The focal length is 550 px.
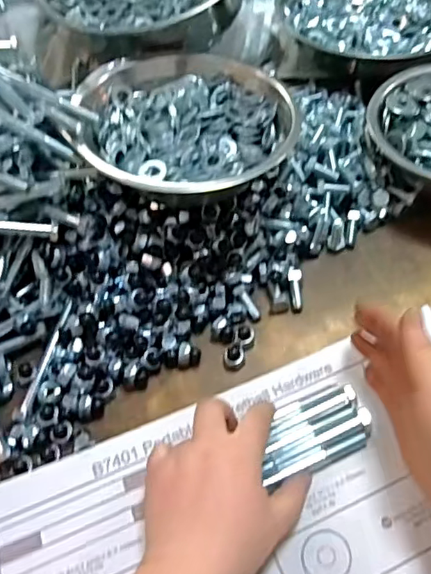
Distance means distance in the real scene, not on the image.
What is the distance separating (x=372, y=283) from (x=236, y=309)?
122mm

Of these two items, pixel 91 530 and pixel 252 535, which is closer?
pixel 252 535

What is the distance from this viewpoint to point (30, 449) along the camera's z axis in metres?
0.409

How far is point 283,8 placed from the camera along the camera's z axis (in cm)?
63.0

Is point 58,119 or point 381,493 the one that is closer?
point 381,493

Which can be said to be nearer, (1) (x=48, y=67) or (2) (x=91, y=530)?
(2) (x=91, y=530)

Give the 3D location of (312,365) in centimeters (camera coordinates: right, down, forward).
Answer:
(7.6, 6.1, 42.6)

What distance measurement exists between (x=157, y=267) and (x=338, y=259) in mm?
164

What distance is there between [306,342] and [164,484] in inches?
6.59

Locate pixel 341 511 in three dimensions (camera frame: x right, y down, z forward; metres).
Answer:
(0.084, 0.149, 0.366)

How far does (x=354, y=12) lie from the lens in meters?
0.651

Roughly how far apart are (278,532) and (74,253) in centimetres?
26.4

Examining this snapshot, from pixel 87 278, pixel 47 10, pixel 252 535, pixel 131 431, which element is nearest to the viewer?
pixel 252 535

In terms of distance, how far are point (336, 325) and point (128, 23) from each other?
13.63 inches

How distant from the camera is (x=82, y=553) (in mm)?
365

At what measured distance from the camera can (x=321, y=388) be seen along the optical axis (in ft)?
1.349

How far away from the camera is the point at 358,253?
19.41 inches

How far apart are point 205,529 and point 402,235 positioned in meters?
0.322

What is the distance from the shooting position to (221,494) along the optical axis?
0.321m

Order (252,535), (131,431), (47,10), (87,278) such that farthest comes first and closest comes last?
(47,10)
(87,278)
(131,431)
(252,535)

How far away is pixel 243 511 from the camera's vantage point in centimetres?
32.4

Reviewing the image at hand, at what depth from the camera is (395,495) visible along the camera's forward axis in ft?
1.208

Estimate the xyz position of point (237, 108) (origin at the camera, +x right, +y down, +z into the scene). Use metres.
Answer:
(0.020, -0.160, 0.483)
